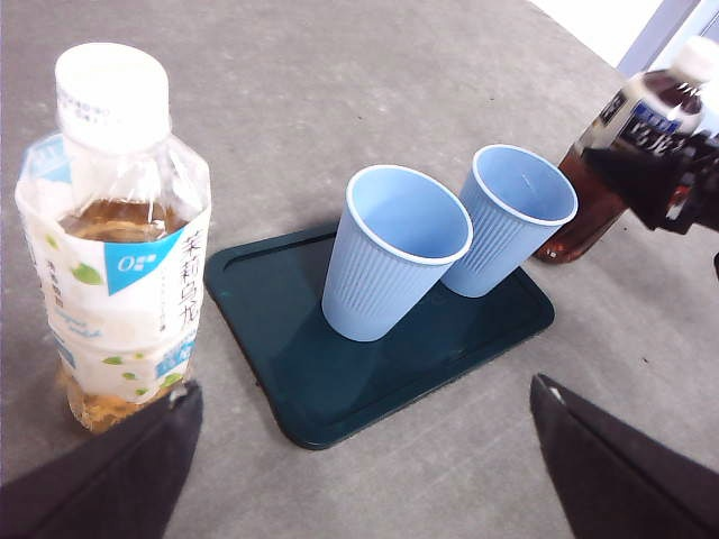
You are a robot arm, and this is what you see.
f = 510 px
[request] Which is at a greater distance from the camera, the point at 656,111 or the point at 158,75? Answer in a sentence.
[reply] Of the pair the point at 656,111 and the point at 158,75, the one farther out is the point at 656,111.
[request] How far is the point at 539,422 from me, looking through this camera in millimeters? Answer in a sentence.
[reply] The point at 539,422 sits 114 mm from the camera.
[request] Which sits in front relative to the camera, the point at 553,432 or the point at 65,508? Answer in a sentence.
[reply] Checking the point at 553,432 against the point at 65,508, the one with less depth is the point at 65,508.
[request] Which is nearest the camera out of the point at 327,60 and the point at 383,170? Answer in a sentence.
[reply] Between the point at 327,60 and the point at 383,170, the one more in the foreground is the point at 383,170.
